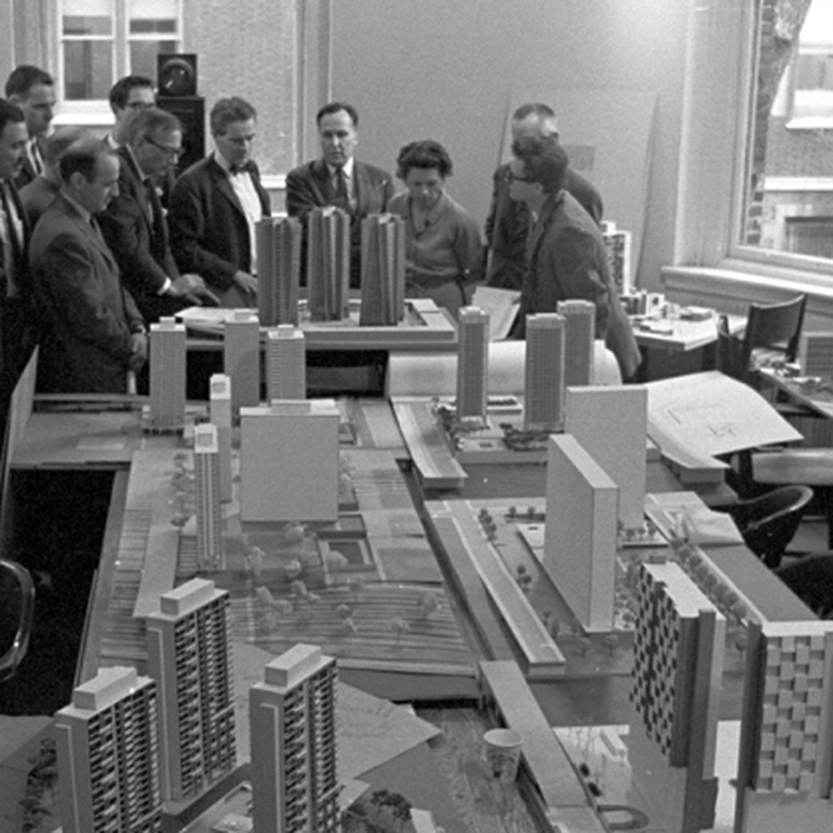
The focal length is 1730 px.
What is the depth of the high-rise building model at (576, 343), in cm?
508.2
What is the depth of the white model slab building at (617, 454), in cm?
421.1
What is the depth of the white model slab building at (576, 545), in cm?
352.1
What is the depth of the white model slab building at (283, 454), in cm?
426.2
